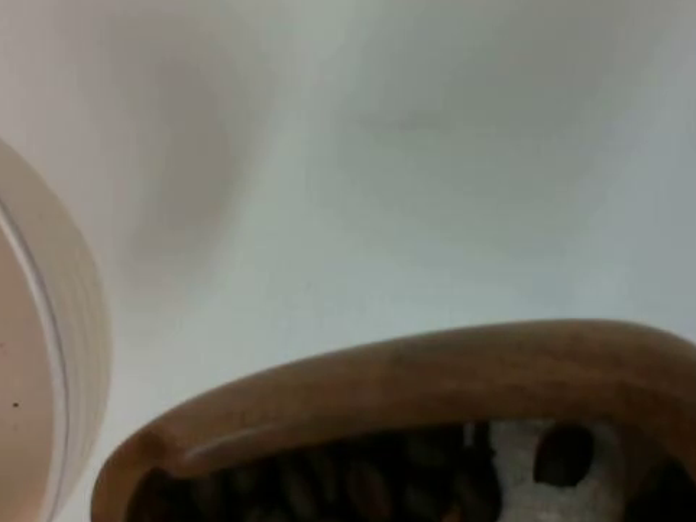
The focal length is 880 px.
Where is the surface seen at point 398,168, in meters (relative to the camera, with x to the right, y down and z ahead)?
(0.019, -0.035, 0.338)

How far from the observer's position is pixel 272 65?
343 millimetres

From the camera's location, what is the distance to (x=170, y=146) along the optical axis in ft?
1.16

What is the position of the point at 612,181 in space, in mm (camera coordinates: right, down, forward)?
(98, -29, 324)

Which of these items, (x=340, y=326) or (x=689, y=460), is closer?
(x=689, y=460)

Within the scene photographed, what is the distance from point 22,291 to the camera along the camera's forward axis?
366 millimetres

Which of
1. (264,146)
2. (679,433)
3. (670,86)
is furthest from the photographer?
(264,146)

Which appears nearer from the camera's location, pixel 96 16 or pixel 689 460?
pixel 689 460

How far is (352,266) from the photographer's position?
34.4 centimetres

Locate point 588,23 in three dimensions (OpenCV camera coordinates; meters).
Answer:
(0.086, -0.085, 0.322)

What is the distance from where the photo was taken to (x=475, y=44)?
0.33 meters

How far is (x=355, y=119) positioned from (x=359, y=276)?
0.197 feet

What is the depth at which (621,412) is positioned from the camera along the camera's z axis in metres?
0.10

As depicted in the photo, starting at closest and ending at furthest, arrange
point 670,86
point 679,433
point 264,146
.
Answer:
1. point 679,433
2. point 670,86
3. point 264,146

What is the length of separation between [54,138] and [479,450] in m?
0.28

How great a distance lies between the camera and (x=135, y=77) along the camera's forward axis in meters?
0.35

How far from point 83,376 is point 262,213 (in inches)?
3.98

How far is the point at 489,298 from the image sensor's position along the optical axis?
335 mm

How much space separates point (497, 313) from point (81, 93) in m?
0.18

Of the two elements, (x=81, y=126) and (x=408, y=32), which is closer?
(x=408, y=32)

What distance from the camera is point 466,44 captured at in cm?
33.0

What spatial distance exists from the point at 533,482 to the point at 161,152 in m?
0.26

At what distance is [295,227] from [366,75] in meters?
0.06
